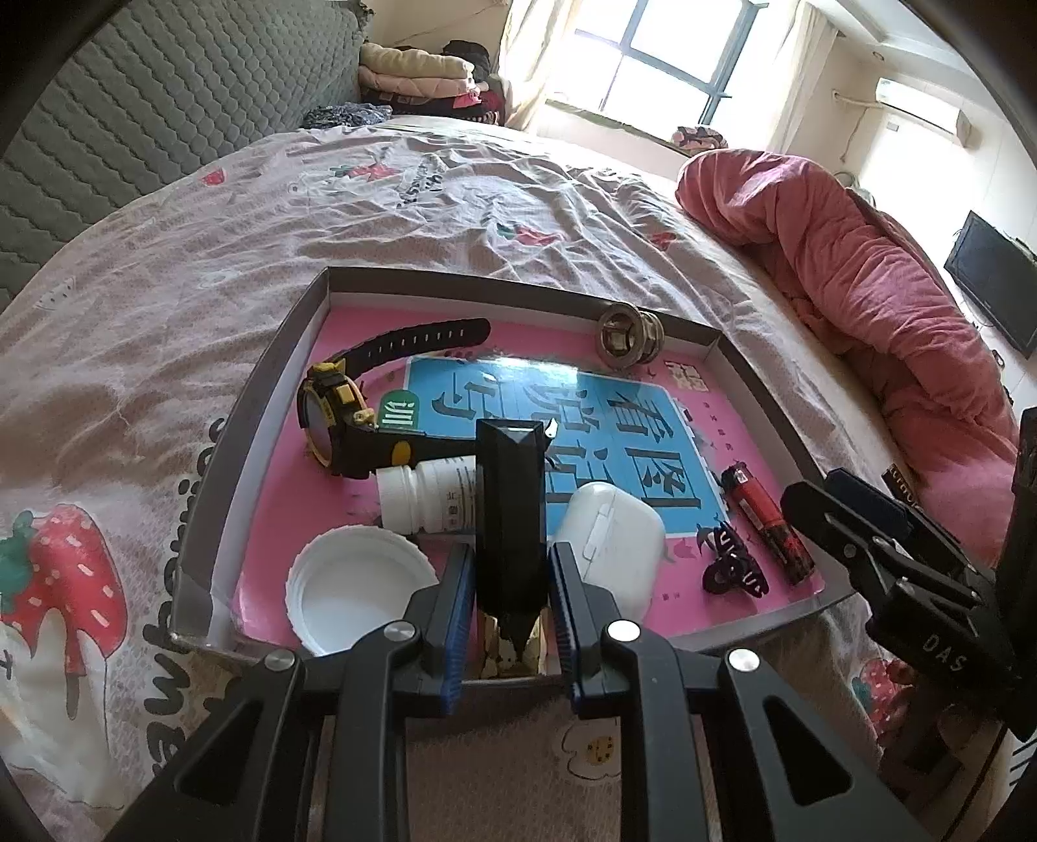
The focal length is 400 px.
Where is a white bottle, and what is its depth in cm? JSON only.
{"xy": [433, 495], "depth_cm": 13.3}
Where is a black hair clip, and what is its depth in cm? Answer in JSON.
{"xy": [736, 565], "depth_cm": 15.5}
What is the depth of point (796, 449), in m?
0.214
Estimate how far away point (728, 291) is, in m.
0.409
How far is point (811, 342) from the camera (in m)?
0.519
